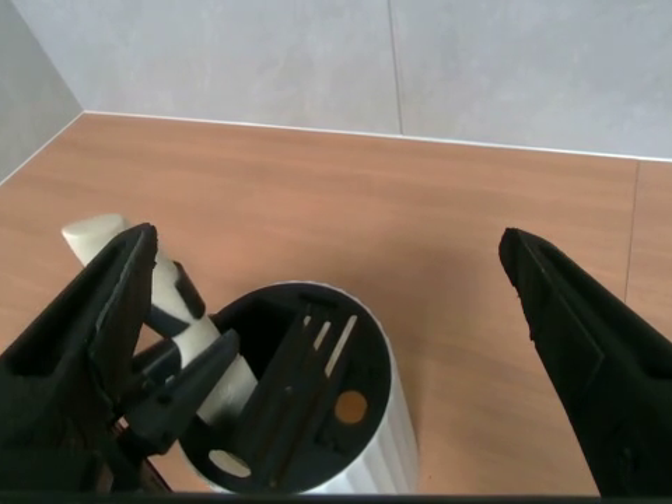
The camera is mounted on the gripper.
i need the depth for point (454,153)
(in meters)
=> Approximately 0.696 m.
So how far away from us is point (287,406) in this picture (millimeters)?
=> Close to 286 mm.
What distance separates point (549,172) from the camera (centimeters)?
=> Depth: 62.1 cm.
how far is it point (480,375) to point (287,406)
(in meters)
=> approx 0.264 m
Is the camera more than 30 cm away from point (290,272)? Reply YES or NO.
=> YES
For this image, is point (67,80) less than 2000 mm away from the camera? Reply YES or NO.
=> YES
